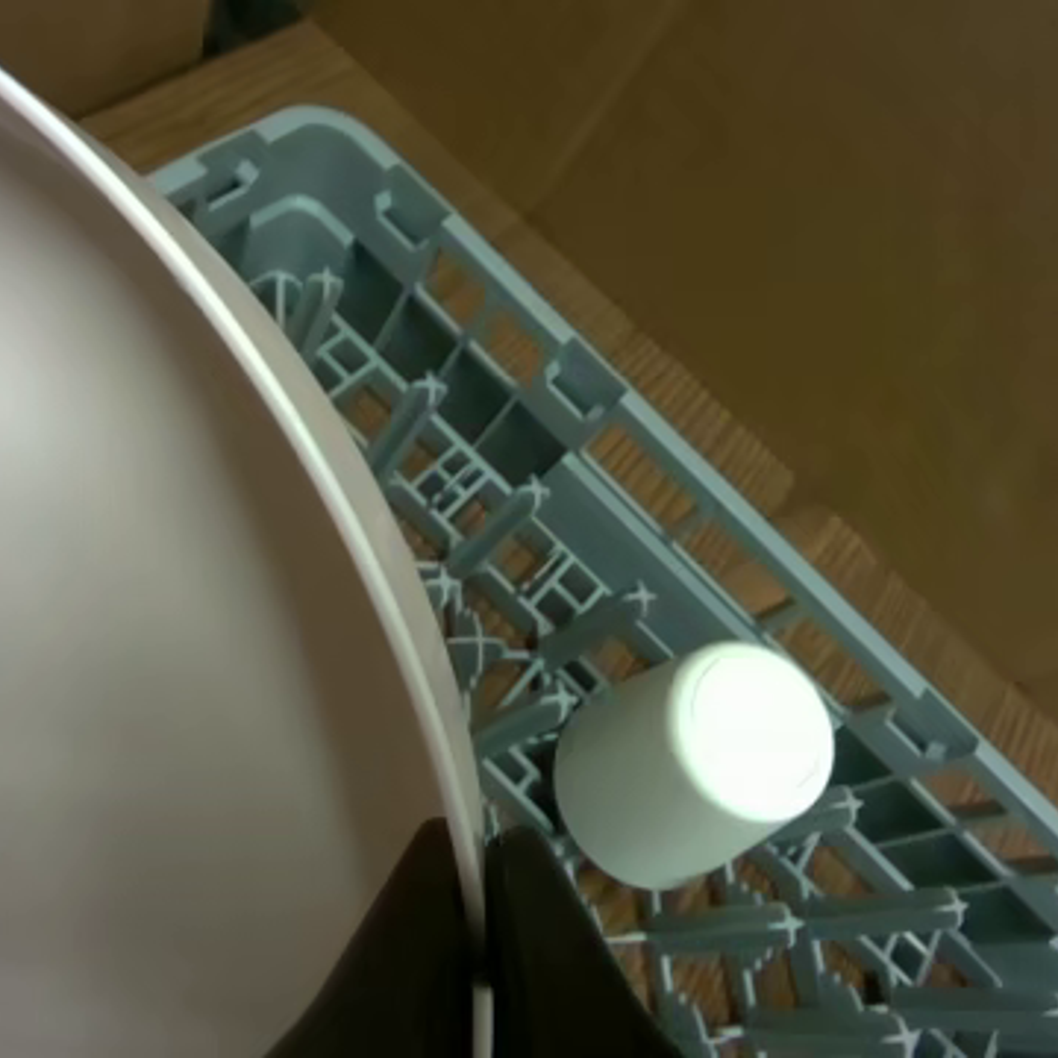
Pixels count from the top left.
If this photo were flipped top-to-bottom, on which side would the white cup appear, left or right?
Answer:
right
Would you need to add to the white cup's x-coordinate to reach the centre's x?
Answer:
no
